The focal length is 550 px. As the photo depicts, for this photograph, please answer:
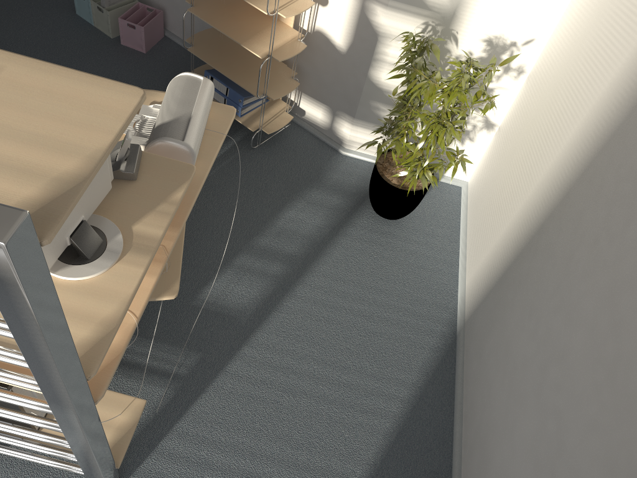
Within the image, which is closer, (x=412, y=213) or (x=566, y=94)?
(x=566, y=94)

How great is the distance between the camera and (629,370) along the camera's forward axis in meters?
1.42

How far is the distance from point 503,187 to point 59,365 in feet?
7.33

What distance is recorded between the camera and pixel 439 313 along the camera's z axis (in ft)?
9.33

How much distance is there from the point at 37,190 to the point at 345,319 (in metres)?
1.87

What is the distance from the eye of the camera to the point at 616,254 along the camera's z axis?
5.29 feet

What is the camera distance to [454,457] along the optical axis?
238 centimetres

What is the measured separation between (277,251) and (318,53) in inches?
46.3

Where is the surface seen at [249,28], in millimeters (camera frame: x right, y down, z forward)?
(-378, -1147, 3004)

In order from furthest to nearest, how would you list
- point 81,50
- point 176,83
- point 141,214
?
point 81,50, point 176,83, point 141,214

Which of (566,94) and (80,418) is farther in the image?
(566,94)

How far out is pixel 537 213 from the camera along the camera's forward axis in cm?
226

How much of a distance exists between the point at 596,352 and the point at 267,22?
94.2 inches

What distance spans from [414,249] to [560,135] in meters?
1.06

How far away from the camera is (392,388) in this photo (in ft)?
8.32

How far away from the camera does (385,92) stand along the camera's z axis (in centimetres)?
310

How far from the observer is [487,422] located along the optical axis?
220cm

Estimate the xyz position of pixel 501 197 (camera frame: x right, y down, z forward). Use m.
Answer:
(0.92, -0.21, 2.77)

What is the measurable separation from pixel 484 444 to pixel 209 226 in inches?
66.3

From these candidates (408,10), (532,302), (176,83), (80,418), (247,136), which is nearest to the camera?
(80,418)

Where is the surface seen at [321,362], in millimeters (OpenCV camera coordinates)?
(16, 571, 2552)

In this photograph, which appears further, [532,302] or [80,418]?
[532,302]

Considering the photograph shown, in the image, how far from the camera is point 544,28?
2.66 metres
